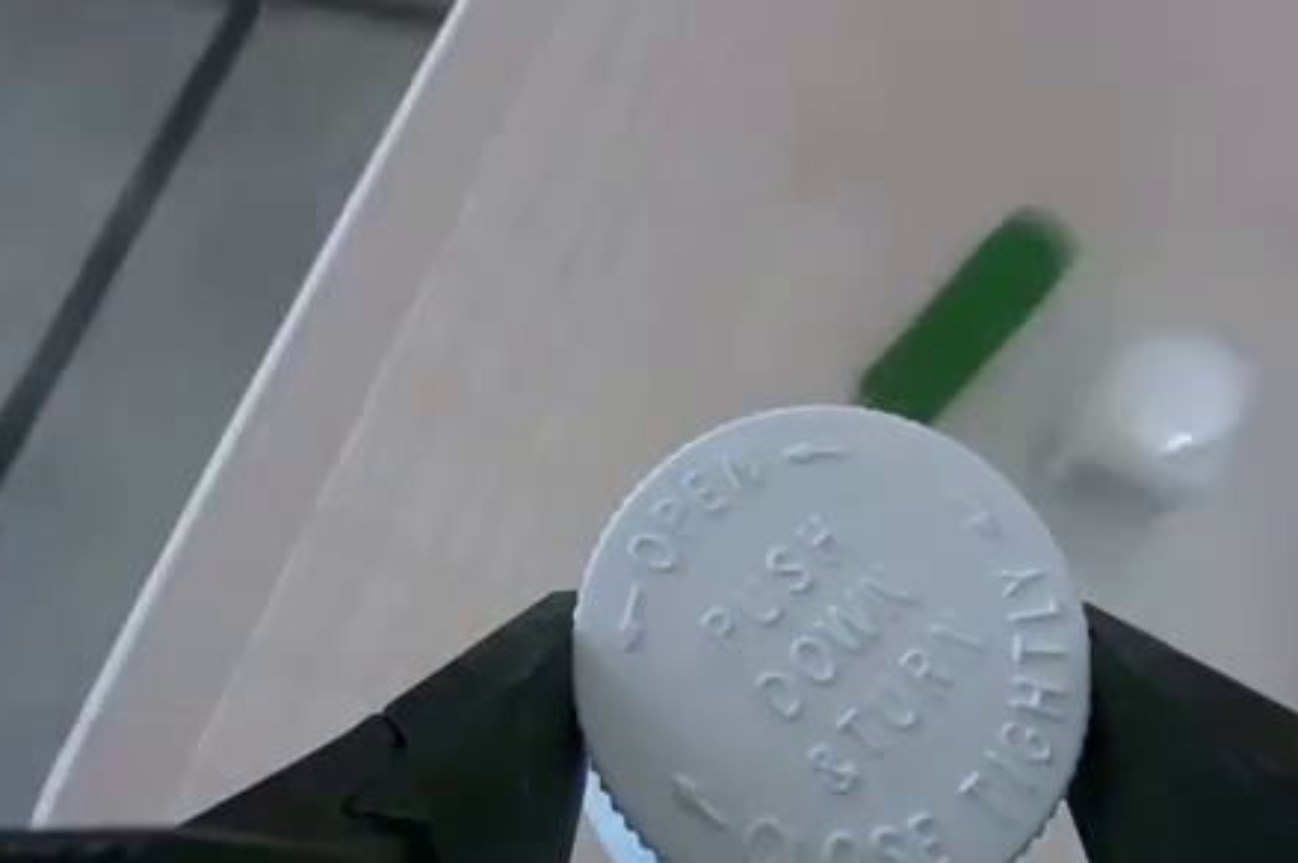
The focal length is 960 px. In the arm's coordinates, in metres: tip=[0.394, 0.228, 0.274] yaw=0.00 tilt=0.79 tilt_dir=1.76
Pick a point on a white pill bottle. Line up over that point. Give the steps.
White pill bottle: at (829, 669)
Going straight down, the gripper lands at: (836, 651)
Gap right in the picture ≈ 0.001 m
Gap up in the picture ≈ -0.005 m
Picture right, in the arm's axes = (cos(yaw), sin(yaw)) = (cos(0.00), sin(0.00)) = (1.000, 0.000)
Picture up, in the arm's axes = (-sin(yaw), cos(yaw)) = (0.000, 1.000)
Move = gap right × picture right + gap up × picture up = 0.001 × (1.000, 0.000) + (-0.005) × (0.000, 1.000) = (0.001, -0.005) m
Target = tip + move = (0.394, 0.228) + (0.001, -0.005) = (0.395, 0.223) m
Distance to move = √(0.001² + (-0.005)²) = 0.005 m
Already lined up (within 0.02 m)? 0.005 < 0.02, so yes
